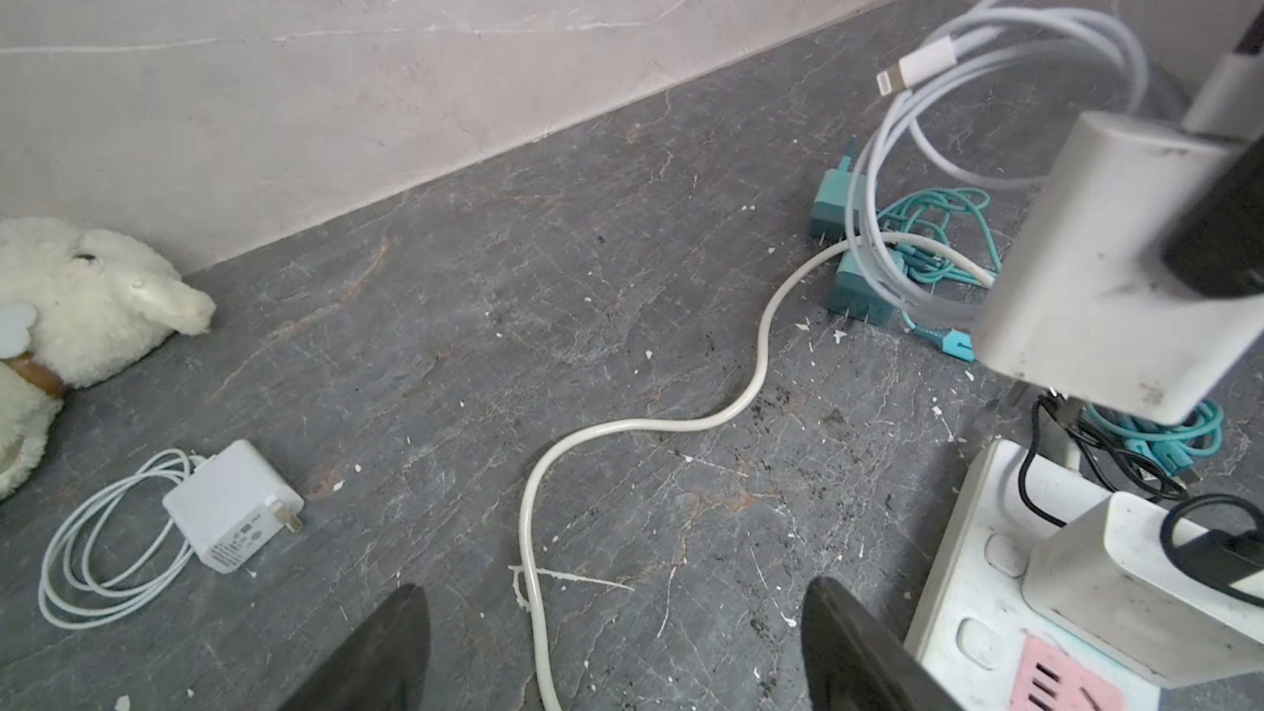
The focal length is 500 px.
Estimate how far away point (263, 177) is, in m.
0.458
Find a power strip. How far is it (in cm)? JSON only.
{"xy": [1057, 699], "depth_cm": 19.9}
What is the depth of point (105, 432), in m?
0.354
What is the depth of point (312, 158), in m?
0.469
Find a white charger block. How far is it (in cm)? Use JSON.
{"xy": [233, 501], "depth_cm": 28.2}
